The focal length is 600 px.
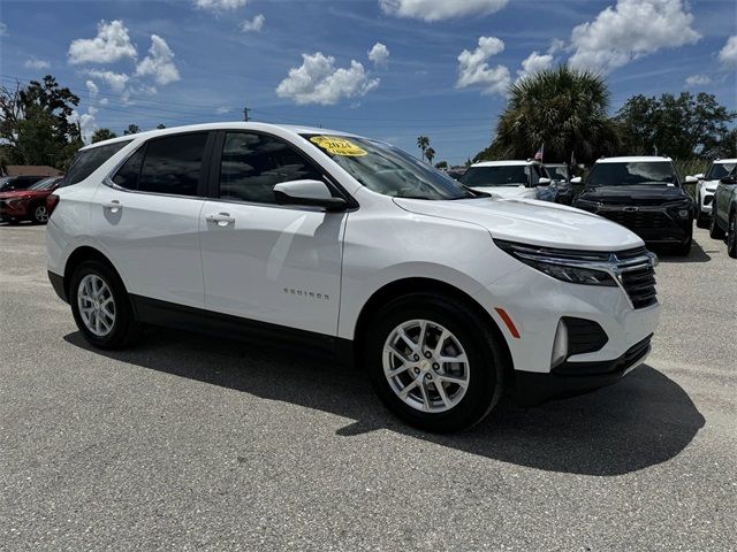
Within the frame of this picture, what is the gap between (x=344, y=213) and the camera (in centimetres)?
358

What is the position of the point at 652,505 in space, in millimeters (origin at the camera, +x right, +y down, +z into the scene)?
(1276, 1033, 2703)

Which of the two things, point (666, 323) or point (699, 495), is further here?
point (666, 323)

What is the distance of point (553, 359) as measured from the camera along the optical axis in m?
3.05

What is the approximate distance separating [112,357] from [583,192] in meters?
8.47

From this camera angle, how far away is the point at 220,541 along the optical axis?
2475 millimetres

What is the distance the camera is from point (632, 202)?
31.4 feet

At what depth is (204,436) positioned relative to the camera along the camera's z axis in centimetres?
343

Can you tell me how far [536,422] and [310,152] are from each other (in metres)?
2.17

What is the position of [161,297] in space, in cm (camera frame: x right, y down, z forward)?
(-152, 16, 443)

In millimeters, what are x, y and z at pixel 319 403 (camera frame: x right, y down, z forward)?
(-319, 830, 3922)

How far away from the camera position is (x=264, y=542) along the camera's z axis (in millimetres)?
2463

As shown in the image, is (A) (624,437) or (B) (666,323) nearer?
(A) (624,437)

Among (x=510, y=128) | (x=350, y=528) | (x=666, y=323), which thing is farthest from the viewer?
(x=510, y=128)

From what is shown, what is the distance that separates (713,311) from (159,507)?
584cm

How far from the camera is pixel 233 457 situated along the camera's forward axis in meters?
3.18

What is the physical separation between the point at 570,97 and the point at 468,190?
23.6 m

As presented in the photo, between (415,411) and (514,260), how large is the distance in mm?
1037

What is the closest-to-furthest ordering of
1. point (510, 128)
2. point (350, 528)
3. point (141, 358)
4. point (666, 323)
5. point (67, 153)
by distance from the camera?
point (350, 528)
point (141, 358)
point (666, 323)
point (510, 128)
point (67, 153)

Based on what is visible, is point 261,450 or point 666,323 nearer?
point 261,450

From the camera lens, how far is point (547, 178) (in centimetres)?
1265

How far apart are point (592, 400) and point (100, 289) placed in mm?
3823

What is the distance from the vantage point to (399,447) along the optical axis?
129 inches
